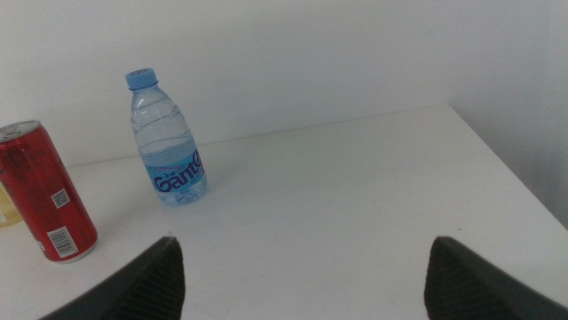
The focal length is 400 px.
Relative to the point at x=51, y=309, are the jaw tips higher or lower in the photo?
higher
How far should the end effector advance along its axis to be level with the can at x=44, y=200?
27 cm
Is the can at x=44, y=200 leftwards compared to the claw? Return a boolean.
true
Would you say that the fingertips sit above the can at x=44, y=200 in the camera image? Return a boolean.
false
